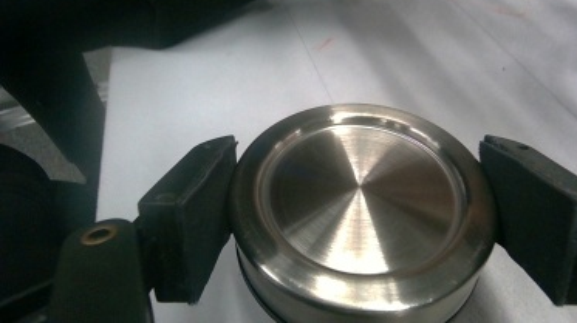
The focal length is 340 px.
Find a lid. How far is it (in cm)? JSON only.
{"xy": [362, 207], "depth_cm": 8.2}
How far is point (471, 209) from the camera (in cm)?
8.1
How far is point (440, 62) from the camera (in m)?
0.168
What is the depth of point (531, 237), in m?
0.076
